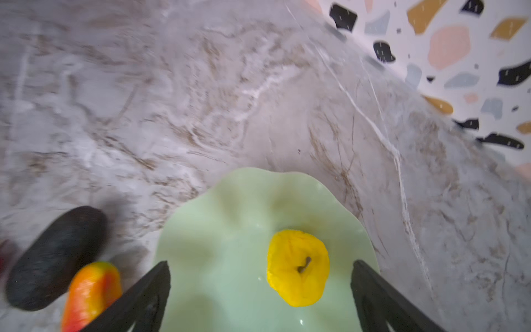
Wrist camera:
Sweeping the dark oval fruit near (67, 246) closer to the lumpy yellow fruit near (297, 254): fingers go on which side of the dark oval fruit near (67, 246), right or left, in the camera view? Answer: Left.
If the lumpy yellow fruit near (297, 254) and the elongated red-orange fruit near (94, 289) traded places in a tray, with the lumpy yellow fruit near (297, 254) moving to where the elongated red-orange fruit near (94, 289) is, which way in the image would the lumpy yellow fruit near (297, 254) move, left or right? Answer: Left.
